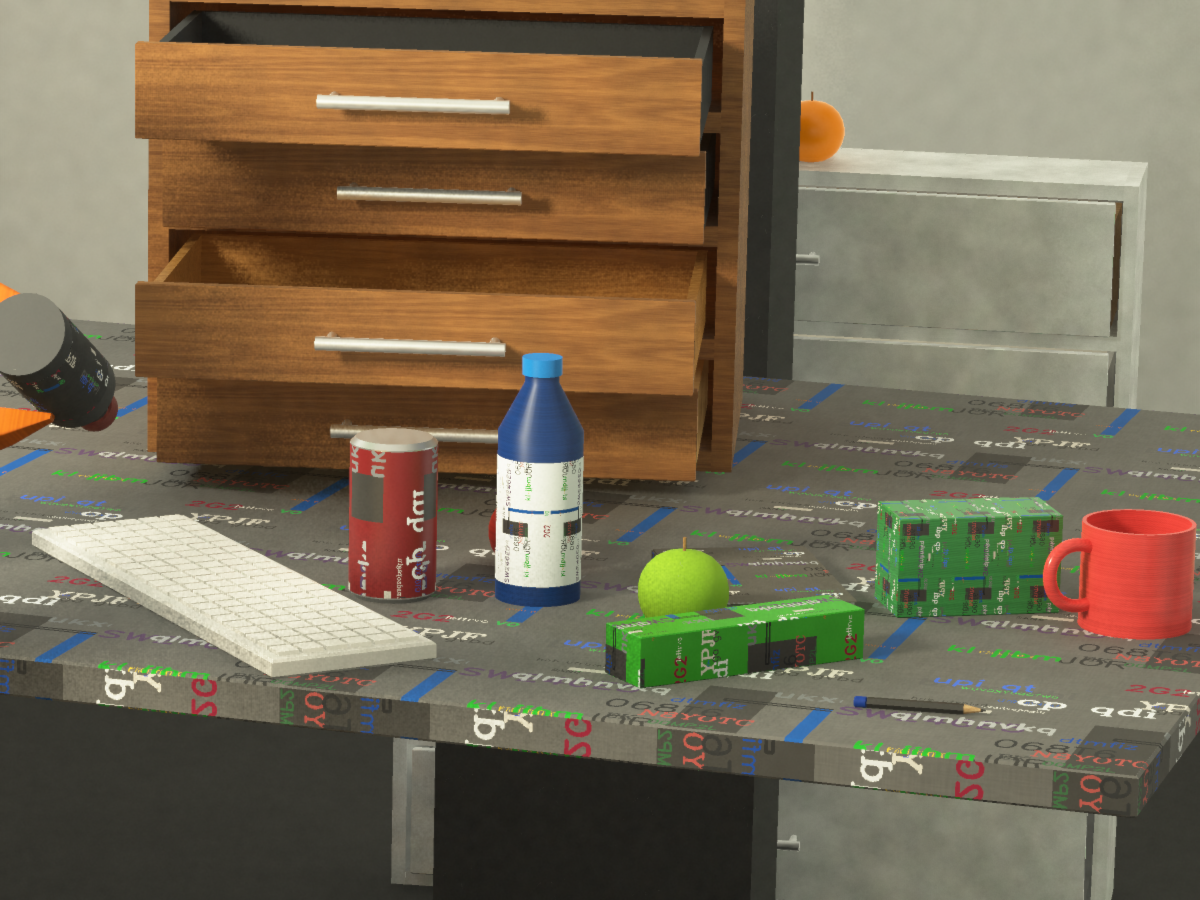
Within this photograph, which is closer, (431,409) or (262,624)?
(262,624)

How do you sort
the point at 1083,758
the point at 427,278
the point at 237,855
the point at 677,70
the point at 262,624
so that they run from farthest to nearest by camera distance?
1. the point at 237,855
2. the point at 427,278
3. the point at 677,70
4. the point at 262,624
5. the point at 1083,758

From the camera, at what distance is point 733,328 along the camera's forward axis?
4.094 meters

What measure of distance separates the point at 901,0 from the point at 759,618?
2.877 metres

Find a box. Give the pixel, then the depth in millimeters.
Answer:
(965, 556), 3647 millimeters

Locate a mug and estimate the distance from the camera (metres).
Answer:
(1130, 574), 3.592 metres

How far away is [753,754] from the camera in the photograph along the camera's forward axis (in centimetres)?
332.5

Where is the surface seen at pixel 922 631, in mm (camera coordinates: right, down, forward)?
(239, 134, 3610)

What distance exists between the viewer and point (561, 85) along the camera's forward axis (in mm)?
3810

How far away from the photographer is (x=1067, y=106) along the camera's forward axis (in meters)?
6.256

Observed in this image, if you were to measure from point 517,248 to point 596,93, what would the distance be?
1.211ft

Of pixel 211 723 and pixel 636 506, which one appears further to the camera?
pixel 211 723

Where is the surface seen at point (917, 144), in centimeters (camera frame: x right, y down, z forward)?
(41.0, -39.4, 629.9)

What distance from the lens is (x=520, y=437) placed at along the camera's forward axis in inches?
142.93

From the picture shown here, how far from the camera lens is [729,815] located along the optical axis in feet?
16.954

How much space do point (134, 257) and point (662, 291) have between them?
96.24 inches

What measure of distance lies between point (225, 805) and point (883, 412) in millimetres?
1692

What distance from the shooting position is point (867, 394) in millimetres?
4452

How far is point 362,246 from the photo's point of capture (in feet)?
13.662
